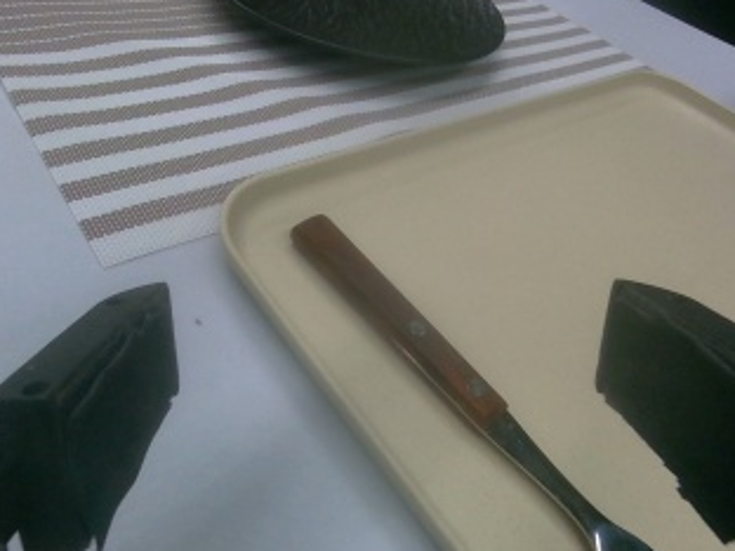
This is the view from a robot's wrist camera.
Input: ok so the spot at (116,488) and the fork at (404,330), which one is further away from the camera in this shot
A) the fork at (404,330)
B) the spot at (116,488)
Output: A
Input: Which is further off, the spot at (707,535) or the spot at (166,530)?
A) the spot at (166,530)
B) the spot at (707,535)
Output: B
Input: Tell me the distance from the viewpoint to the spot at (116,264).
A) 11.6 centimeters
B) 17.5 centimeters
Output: B
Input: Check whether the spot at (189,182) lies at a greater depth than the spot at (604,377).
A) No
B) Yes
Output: B
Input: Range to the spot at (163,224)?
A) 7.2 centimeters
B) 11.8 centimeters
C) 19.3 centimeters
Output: C
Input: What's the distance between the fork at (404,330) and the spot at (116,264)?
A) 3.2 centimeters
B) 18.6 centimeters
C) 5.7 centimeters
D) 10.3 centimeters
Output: D
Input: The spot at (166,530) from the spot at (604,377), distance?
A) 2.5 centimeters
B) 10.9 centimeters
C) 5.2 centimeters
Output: B
